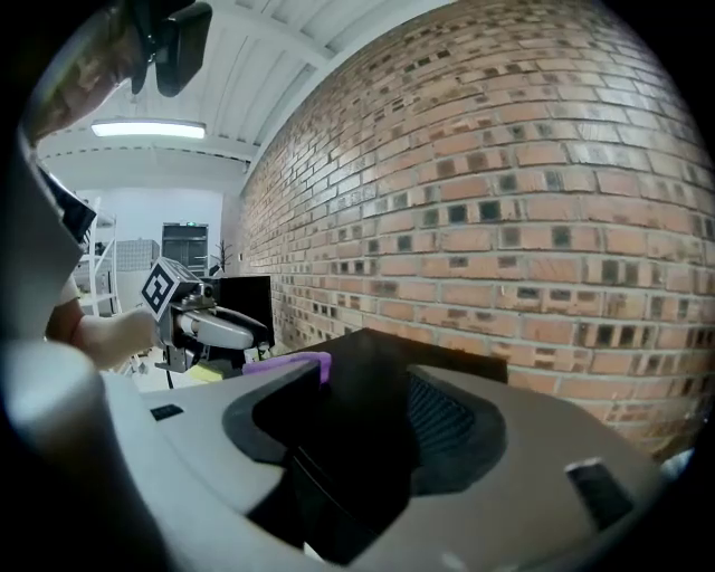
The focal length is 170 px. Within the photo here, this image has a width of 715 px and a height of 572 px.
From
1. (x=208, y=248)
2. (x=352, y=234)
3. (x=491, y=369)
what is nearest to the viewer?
(x=491, y=369)

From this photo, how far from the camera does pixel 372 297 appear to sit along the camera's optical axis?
52.7 cm

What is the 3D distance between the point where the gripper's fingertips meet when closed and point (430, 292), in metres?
0.350

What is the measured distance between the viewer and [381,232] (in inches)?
19.25

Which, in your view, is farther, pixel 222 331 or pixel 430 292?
pixel 430 292

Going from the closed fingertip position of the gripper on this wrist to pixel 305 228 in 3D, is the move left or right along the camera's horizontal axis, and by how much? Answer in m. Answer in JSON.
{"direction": "left", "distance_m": 0.256}

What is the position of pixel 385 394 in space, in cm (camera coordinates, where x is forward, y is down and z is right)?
(22.7, 17.5, 4.1)

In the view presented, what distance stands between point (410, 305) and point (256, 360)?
786mm

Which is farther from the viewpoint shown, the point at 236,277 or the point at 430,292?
the point at 236,277

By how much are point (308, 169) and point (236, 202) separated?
273.9 centimetres

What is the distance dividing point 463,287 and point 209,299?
494 millimetres

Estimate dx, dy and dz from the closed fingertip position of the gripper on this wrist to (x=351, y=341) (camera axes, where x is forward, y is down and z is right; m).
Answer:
(0.313, 0.103, -0.013)

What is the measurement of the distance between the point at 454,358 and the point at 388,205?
0.433 meters

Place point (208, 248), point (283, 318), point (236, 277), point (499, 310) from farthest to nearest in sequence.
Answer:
1. point (208, 248)
2. point (283, 318)
3. point (236, 277)
4. point (499, 310)

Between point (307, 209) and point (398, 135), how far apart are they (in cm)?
52.1

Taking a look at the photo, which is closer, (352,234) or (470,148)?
(470,148)

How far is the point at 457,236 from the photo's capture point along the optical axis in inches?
13.67

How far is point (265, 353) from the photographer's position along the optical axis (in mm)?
813

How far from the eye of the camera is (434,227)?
384 mm

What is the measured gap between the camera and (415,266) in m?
0.425

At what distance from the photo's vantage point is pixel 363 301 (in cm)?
55.5

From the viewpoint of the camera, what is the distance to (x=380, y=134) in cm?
46.0

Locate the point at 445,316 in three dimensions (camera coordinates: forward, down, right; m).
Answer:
(0.377, 0.087, 0.208)

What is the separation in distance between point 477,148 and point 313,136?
83.5 centimetres

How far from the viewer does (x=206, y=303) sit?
0.687 ft

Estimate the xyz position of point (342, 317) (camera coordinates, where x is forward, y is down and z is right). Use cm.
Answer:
(63.4, 14.2, -6.4)

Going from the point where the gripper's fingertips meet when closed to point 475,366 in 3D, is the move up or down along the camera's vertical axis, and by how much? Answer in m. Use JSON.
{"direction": "down", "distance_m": 0.116}
